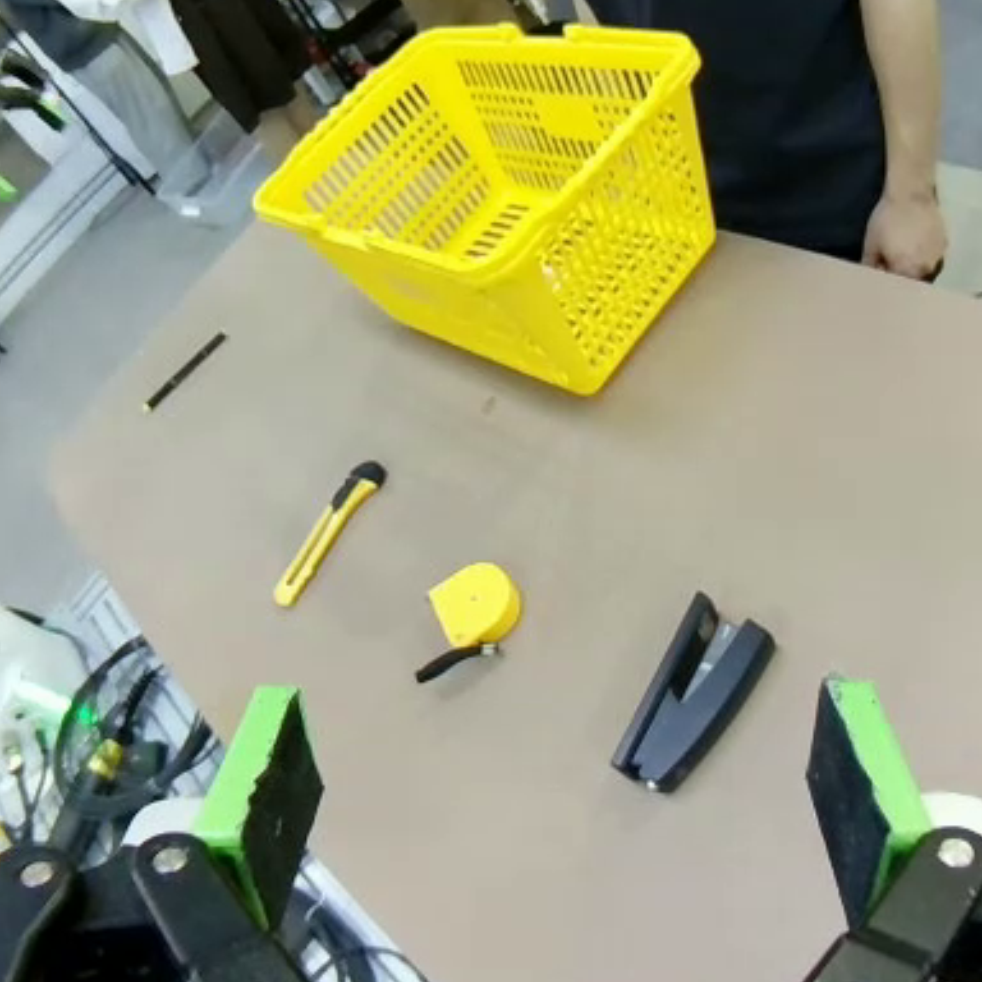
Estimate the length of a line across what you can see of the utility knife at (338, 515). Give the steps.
True size ≈ 14.6 cm
Edge pixels: (276, 600), (378, 463)
Size in the image = √((378 - 276)² + (600 - 463)²) = 171 px
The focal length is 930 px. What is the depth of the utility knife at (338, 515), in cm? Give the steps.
Distance from the camera = focal length × true size / size in the image = 930 × 14.6 / 171 = 79.4 cm
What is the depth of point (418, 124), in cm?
87.0
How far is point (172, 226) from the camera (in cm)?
356.4
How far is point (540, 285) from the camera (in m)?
0.62
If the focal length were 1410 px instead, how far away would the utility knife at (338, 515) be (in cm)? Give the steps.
Distance from the camera = focal length × true size / size in the image = 1410 × 14.6 / 171 = 120.4 cm
